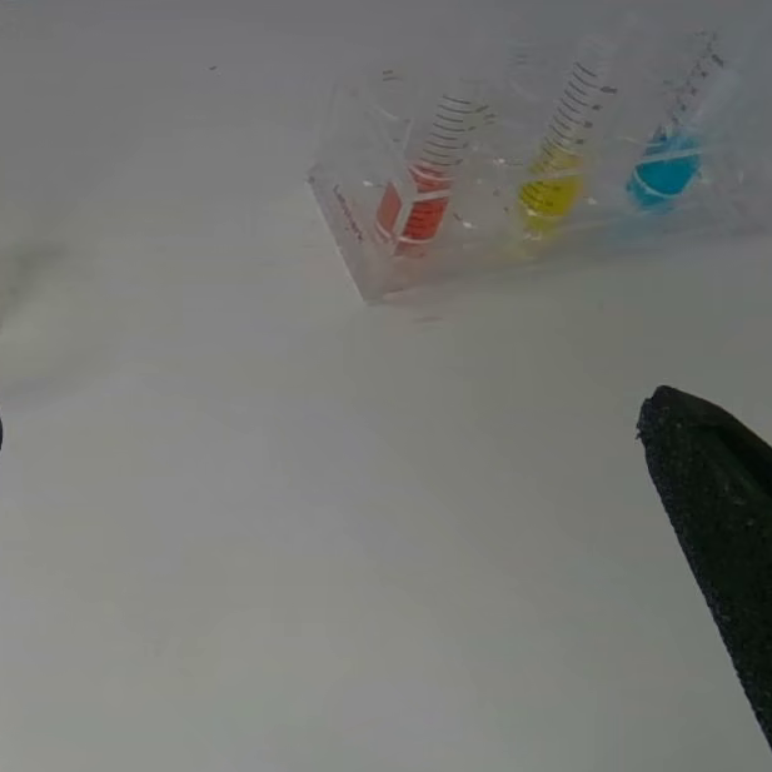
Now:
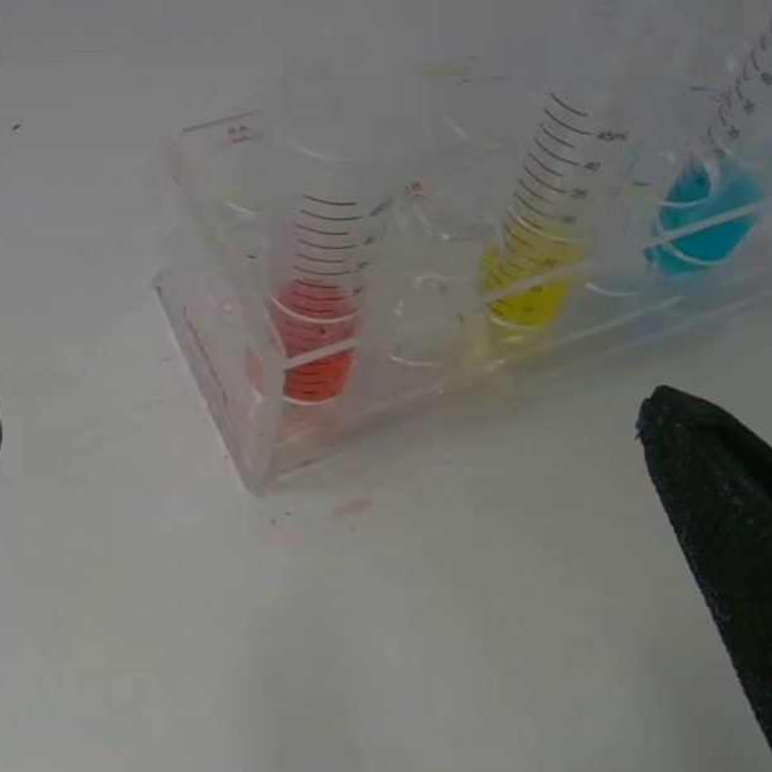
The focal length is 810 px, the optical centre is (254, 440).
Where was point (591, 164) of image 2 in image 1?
[596, 106]
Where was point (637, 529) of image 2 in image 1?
[605, 354]
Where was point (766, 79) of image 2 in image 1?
[703, 75]
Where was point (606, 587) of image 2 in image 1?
[582, 383]
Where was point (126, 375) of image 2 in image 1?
[289, 227]
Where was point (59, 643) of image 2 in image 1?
[248, 370]
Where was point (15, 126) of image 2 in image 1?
[214, 65]
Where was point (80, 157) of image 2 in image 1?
[258, 89]
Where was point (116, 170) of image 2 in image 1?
[282, 101]
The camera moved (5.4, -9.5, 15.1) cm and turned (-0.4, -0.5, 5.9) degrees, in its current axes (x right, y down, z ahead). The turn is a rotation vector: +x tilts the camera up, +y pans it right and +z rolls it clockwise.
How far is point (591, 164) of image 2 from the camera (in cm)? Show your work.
In image 1: (596, 106)
Lens distortion: small
Without the rotation = (596, 106) rotated by (0.4, 0.5, -5.9) degrees = (569, 64)
Shift in y = 64 - 164 = -100 px
Pixels from centre = 64 - 440 = -376 px
Depth = (focal length · move down - pixels from centre · move ahead) / shift = (810 · (-9.5) - (-376) · 15.1) / (-100) = (-7695 - (-5677.6)) / (-100) = -2017.4 / (-100) = 20.2 cm
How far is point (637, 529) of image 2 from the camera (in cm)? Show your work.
In image 1: (605, 354)
Lens distortion: small
Without the rotation = (605, 354) rotated by (0.4, 0.5, -5.9) degrees = (603, 312)
Shift in y = 312 - 529 = -217 px
Pixels from centre = 312 - 440 = -128 px
Depth = (focal length · move down - pixels from centre · move ahead) / shift = (810 · (-9.5) - (-128) · 15.1) / (-217) = (-7695 - (-1932.8)) / (-217) = -5762.2 / (-217) = 26.6 cm
